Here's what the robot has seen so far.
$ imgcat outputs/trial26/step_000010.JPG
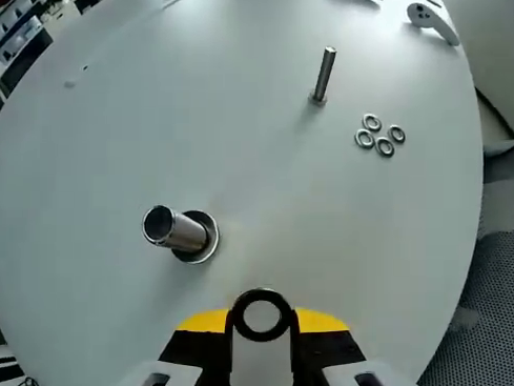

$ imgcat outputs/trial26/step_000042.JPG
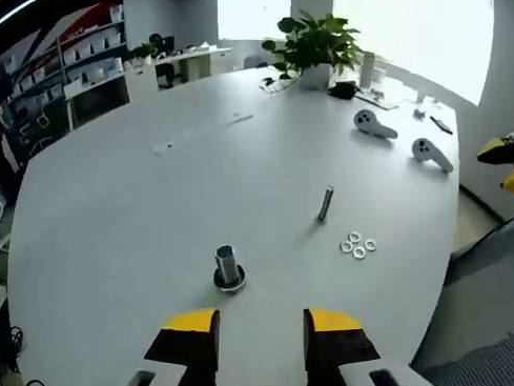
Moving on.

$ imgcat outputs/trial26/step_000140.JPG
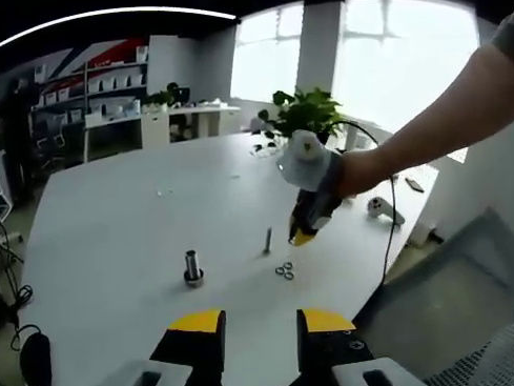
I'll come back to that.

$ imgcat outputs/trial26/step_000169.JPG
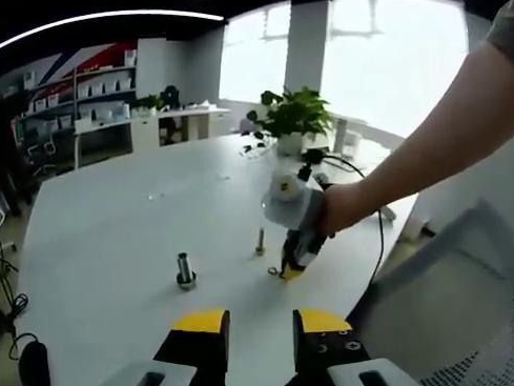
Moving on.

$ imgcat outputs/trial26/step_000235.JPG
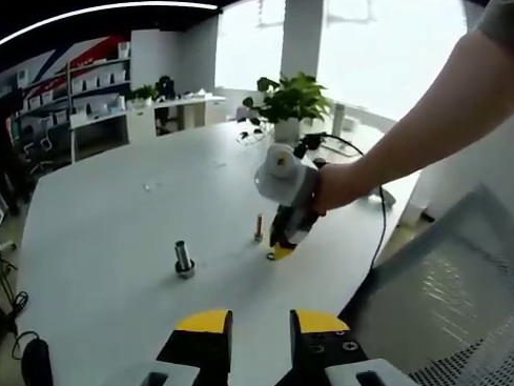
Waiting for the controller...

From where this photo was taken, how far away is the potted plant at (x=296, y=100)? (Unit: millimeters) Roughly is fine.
Around 971 mm.
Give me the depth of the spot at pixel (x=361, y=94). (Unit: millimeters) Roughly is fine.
About 2384 mm from the camera.
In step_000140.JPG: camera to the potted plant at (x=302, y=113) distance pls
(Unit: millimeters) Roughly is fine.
The depth is 974 mm.
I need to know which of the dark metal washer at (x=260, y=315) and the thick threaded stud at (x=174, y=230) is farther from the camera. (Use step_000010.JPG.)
the dark metal washer
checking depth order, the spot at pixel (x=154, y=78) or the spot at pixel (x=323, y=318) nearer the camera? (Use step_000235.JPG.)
The spot at pixel (x=323, y=318) is closer.
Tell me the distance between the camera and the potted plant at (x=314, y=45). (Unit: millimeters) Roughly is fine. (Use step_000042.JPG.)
The depth is 711 mm.
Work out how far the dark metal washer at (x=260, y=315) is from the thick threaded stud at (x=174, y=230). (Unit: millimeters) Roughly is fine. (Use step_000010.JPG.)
Approximately 87 mm.
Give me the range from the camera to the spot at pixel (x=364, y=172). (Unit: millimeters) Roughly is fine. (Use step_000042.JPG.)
Its depth is about 402 mm.
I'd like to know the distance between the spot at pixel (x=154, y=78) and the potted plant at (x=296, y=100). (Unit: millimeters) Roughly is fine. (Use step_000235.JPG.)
They're about 5440 mm apart.
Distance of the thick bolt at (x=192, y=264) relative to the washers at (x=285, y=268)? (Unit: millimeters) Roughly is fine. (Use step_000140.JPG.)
171 mm or so.
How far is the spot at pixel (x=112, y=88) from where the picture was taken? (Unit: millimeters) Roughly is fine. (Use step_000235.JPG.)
Approximately 4157 mm.
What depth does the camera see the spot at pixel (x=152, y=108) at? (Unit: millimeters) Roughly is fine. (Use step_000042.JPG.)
Depth: 706 mm.
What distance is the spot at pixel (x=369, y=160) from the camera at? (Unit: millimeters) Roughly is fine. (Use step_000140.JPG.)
Approximately 273 mm.
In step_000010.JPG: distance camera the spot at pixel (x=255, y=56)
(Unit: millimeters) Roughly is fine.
The depth is 210 mm.
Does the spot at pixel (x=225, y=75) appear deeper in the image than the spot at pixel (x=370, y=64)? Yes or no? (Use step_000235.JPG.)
yes
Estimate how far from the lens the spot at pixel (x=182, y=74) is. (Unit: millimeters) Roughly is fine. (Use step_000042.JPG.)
Roughly 3387 mm from the viewpoint.
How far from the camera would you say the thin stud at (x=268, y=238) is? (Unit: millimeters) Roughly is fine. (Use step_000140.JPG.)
412 mm from the camera.
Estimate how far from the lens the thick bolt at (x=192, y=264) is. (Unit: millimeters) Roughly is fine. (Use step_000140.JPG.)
Roughly 321 mm.
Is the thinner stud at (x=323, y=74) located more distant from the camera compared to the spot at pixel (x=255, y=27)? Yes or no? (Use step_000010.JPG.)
no
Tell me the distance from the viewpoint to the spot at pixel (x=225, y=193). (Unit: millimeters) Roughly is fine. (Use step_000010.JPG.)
I'd say 163 mm.
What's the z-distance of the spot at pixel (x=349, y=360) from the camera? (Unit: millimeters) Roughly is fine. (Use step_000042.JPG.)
It's 61 mm away.
